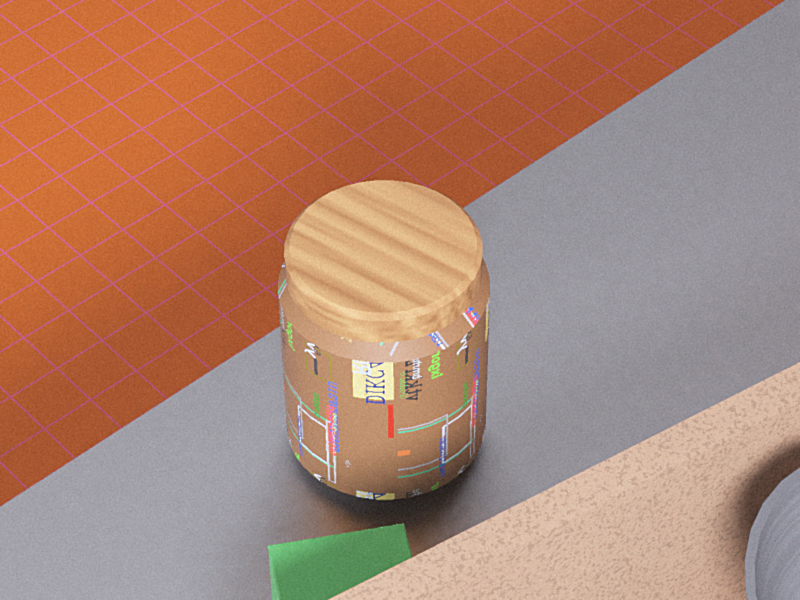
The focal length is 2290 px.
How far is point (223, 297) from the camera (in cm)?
180.8
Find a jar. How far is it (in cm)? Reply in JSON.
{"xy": [384, 339], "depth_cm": 79.1}
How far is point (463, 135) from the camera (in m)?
1.938
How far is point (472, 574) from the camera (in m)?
0.687
